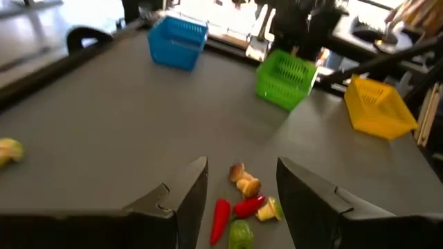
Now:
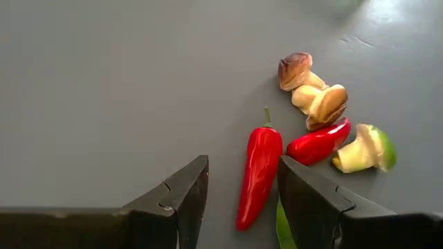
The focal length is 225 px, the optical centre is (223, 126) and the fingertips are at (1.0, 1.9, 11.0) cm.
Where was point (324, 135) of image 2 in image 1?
[251, 202]
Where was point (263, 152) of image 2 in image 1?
[222, 210]
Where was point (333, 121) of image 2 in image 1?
[254, 196]
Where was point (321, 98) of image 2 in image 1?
[248, 185]
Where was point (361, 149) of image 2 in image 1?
[268, 209]
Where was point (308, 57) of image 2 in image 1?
[241, 164]
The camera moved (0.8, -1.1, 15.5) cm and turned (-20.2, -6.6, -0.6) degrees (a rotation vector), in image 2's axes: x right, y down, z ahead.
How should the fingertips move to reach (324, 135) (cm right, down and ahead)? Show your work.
In image 1: (251, 202)
Lens distortion: small
With the camera's turn undone = (251, 202) rotated by (20.2, 6.6, 0.6) degrees = (275, 121)
Disparity in x = 275 - 324 = -49 px
Pixels from centre = 275 - 223 = 52 px
Depth = (focal length * move right - pixels from centre * move ahead) / disparity = (225 * 0.8 - 52 * 15.5) / (-49) = (180 - 806) / (-49) = -626 / (-49) = 12.8 cm
Right of the camera = (x - centre x) * depth / focal length = (324 - 223) * 12.8 / 225 = 5.7 cm
Down from the camera = (y - centre y) * depth / focal length = (135 - 126) * 12.8 / 225 = 0.5 cm
Offset = (right, down, depth) - fingertips = (5.7, 0.5, 12.8) - (1.0, 1.9, 11.0) = (4.7, -1.4, 1.8) cm
If I closed now, would that point be between the fingertips? no
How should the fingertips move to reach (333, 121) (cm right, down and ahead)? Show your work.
In image 1: (254, 196)
Lens distortion: small
With the camera's turn undone = (254, 196) rotated by (20.2, 6.6, 0.6) degrees = (279, 116)
Disparity in x = 279 - 333 = -54 px
Pixels from centre = 279 - 223 = 56 px
Depth = (focal length * move right - pixels from centre * move ahead) / disparity = (225 * 0.8 - 56 * 15.5) / (-54) = (180 - 868) / (-54) = -688 / (-54) = 12.7 cm
Right of the camera = (x - centre x) * depth / focal length = (333 - 223) * 12.7 / 225 = 6.2 cm
Down from the camera = (y - centre y) * depth / focal length = (121 - 126) * 12.7 / 225 = -0.3 cm
Offset = (right, down, depth) - fingertips = (6.2, -0.3, 12.7) - (1.0, 1.9, 11.0) = (5.2, -2.2, 1.7) cm
If I closed now, would that point be between the fingertips? no
